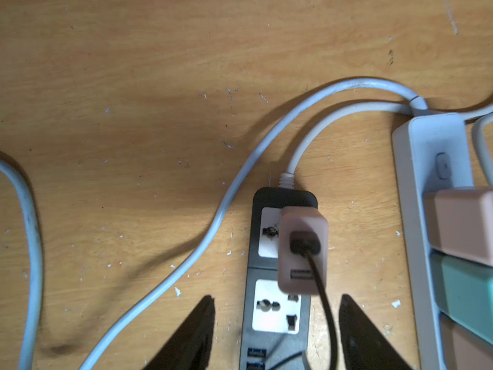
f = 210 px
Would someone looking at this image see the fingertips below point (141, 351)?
no

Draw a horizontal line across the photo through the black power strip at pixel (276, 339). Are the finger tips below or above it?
above

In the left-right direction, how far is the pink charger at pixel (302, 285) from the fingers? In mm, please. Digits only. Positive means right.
15

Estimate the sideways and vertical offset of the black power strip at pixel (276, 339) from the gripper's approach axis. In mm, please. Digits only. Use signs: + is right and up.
[3, -71]

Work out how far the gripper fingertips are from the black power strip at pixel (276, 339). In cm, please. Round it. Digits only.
7

